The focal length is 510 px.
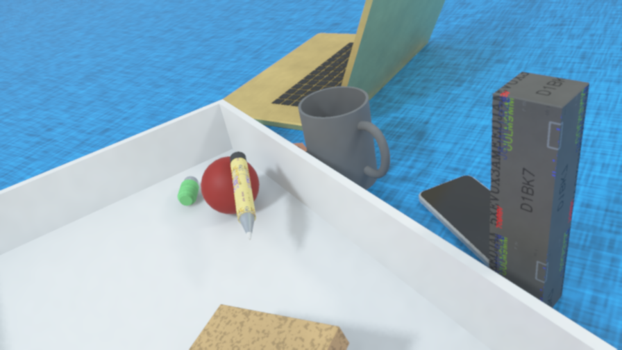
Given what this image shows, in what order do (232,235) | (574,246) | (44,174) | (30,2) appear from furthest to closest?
1. (30,2)
2. (44,174)
3. (232,235)
4. (574,246)

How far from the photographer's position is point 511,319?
356 mm

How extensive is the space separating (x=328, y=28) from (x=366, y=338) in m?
0.840

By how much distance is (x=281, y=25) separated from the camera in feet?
3.977

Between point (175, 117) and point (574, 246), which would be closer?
point (574, 246)

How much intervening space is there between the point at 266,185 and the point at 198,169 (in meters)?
0.119

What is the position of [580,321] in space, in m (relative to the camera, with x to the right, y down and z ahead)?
(0.212, 0.115, 0.405)

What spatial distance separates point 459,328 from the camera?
415 millimetres

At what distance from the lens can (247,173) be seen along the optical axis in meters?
0.539

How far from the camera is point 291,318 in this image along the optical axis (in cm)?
36.9

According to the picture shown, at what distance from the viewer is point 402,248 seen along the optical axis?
443 mm

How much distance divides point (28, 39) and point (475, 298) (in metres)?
1.590

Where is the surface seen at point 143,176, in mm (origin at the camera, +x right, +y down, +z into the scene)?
(-221, 2, 677)

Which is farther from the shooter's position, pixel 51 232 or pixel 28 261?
pixel 51 232

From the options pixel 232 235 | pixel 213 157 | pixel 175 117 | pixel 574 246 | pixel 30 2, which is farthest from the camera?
pixel 30 2

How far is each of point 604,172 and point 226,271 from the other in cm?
41.4

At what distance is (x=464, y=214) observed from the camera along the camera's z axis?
523mm

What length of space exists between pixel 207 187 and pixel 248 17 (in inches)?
34.11

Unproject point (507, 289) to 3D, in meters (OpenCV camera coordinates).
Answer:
(0.133, 0.077, 0.349)

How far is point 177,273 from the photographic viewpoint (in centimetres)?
53.2

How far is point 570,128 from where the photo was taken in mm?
325

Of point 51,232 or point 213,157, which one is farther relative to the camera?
point 213,157

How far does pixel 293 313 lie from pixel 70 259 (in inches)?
11.31
